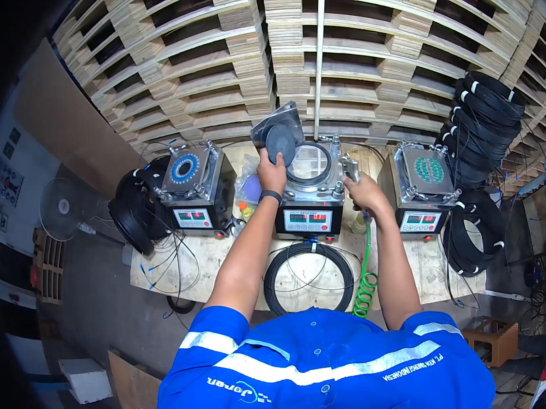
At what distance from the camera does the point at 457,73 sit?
1.635ft

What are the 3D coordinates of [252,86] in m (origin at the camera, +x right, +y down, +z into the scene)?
(-0.108, -0.526, 0.834)

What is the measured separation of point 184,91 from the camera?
85.4 cm

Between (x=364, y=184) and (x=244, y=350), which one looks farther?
(x=364, y=184)

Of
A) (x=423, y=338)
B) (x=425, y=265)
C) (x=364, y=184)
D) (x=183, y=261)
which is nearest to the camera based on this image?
(x=423, y=338)

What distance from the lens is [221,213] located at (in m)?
0.905

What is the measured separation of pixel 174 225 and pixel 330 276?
0.651 m

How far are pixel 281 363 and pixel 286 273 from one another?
1.815ft

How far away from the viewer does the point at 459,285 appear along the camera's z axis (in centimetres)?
57.8

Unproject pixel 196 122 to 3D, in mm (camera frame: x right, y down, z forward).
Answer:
(-443, -460, 1078)

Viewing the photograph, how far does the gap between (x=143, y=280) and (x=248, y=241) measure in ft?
2.790

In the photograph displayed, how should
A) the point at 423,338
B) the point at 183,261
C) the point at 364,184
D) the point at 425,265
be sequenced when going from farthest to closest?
the point at 183,261
the point at 425,265
the point at 364,184
the point at 423,338

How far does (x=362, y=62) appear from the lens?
72.8 cm

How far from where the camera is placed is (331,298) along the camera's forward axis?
0.691 metres

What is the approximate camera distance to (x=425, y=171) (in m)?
0.527

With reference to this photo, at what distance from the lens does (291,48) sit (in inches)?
24.36

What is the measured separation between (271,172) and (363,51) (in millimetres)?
575

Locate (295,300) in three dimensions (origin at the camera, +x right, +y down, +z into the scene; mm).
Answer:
(73, 354, 715)

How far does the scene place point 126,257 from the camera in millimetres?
1808

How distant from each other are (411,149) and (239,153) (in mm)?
778

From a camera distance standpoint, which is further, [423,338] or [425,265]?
[425,265]

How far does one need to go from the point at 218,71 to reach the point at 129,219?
73.7cm

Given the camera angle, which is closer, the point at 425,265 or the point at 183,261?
the point at 425,265
